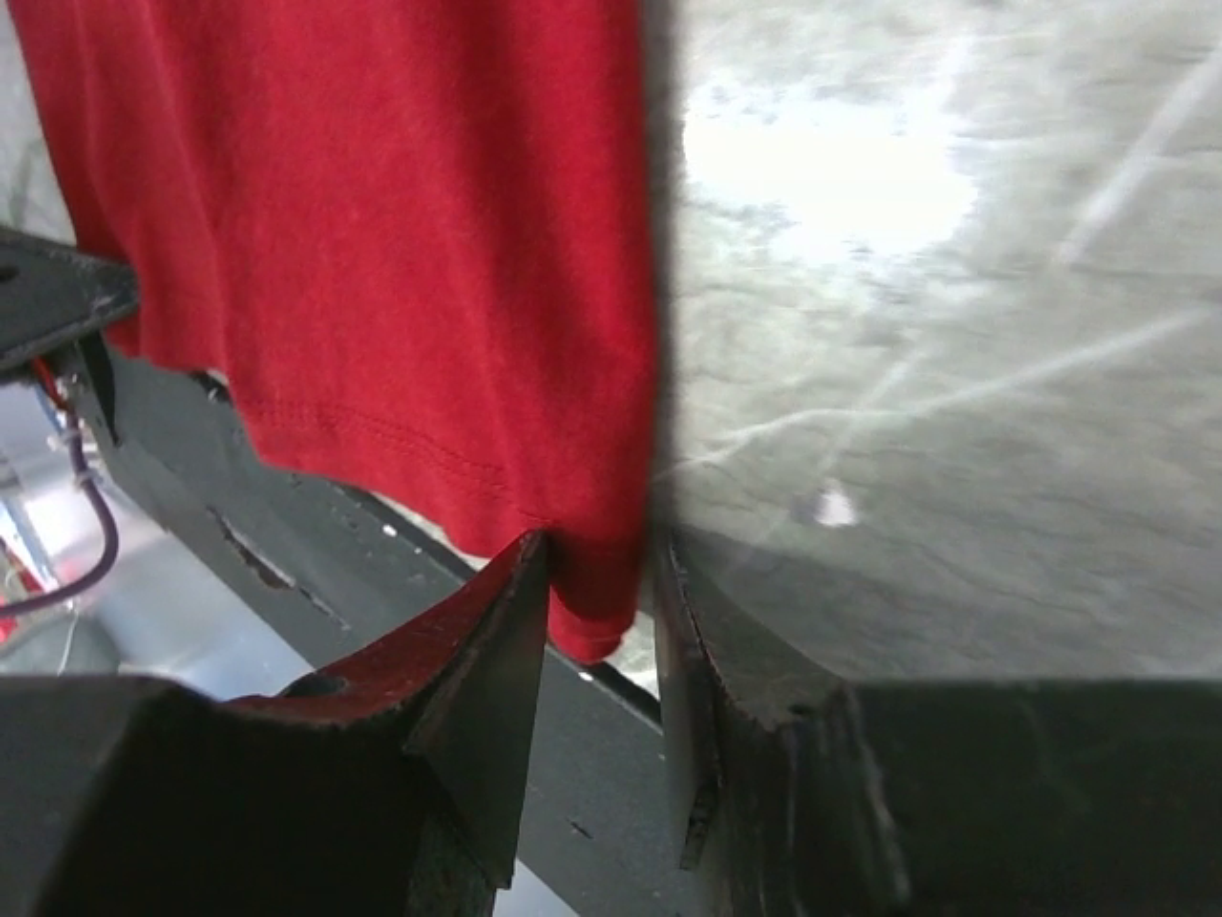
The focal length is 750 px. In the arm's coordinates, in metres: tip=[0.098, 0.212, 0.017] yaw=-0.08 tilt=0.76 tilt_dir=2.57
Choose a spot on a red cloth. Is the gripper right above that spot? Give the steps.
Red cloth: at (375, 205)
Where the gripper would land: (600, 547)
Gap right in the picture ≈ -0.067 m
Gap up in the picture ≈ 0.057 m
Picture right, in the arm's axes = (cos(yaw), sin(yaw)) = (cos(-0.08), sin(-0.08)) = (0.997, -0.080)
Picture up, in the arm's axes = (-sin(yaw), cos(yaw)) = (0.080, 0.997)
Move = gap right * picture right + gap up * picture up = -0.067 * (0.997, -0.080) + 0.057 * (0.080, 0.997) = (-0.062, 0.062) m
New position = tip + move = (0.098, 0.212) + (-0.062, 0.062) = (0.036, 0.274) m
Length of the move = sqrt((-0.062)^2 + 0.062^2) = 0.088 m
Lined up (within 0.02 m)? 0.088 >= 0.02, so no
